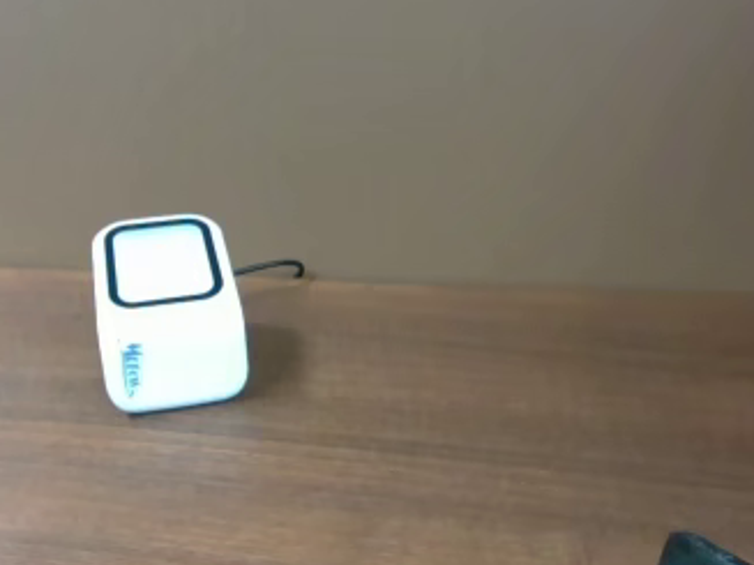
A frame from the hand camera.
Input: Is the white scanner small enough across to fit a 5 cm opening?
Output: No.
